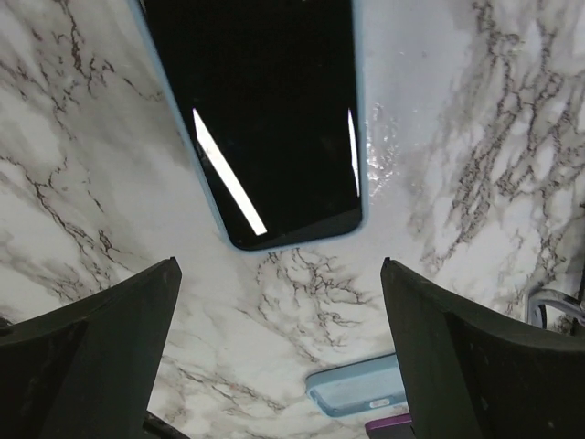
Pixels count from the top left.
Along the tool axis, the light blue phone case at pixel 163,78 sits beyond the tool tip by 4.3 centimeters.
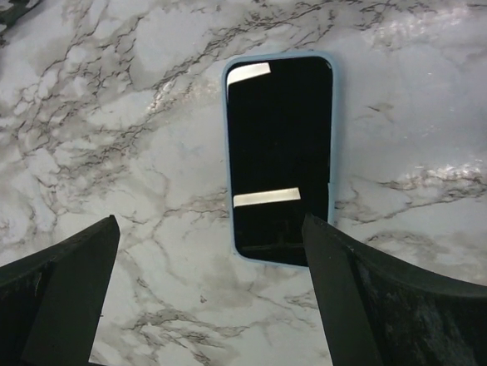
Along the tool axis, the light blue phone case at pixel 288,55 sits beyond the tool tip by 10.7 centimeters.
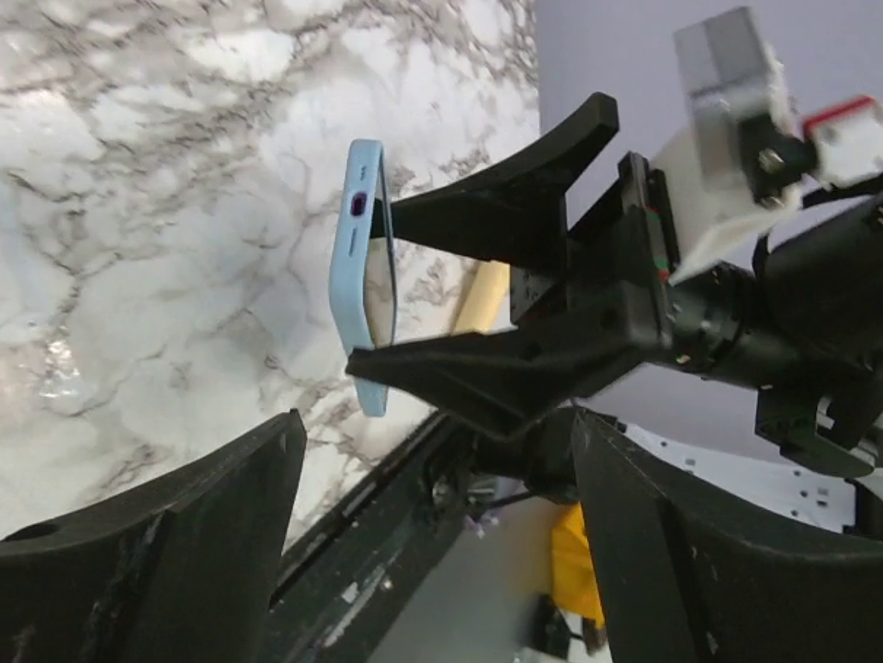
Along the tool axis, the phone at pixel 363,280 sits beyond the tool tip by 6.7 centimeters.
